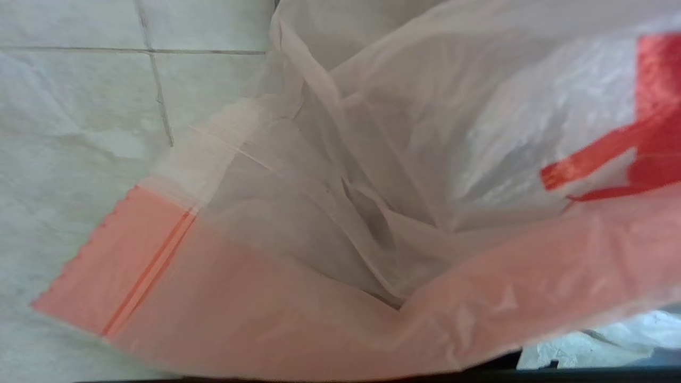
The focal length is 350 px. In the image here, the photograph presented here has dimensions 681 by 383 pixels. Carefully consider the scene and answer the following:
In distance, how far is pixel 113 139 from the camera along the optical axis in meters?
0.34

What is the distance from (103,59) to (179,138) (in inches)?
3.52

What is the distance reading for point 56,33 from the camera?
27.5 cm

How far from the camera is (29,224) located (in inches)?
14.65

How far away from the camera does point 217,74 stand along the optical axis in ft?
1.06

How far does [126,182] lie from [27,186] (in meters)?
0.09

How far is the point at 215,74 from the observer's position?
32.3 cm

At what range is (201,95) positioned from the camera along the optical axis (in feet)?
1.09

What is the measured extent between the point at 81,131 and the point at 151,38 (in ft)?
0.38

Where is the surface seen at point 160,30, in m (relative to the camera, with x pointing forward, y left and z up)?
(0.289, 0.148, 0.137)

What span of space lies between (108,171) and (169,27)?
164mm

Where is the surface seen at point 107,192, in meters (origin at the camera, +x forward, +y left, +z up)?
(0.370, 0.246, 0.002)

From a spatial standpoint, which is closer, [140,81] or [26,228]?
[140,81]

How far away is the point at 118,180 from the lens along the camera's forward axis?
14.37 inches

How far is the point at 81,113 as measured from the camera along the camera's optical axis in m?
0.32

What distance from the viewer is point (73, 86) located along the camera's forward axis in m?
0.30

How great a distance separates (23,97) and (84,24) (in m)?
0.09

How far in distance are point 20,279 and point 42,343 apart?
0.479ft

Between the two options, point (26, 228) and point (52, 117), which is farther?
point (26, 228)

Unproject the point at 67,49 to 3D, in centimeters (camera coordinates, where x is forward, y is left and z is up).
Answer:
(28.3, 21.9, 11.8)
